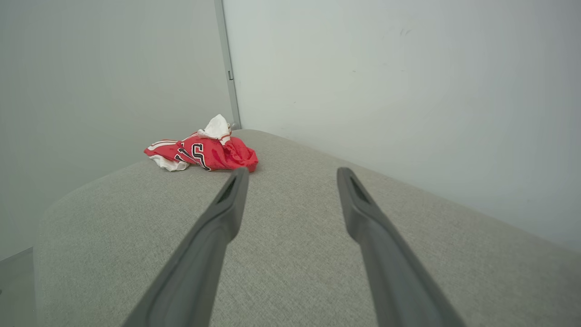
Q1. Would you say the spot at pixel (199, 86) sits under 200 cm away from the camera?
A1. yes

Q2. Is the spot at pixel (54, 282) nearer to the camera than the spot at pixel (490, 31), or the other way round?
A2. the spot at pixel (54, 282)

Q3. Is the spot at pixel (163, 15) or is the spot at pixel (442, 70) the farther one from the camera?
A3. the spot at pixel (163, 15)

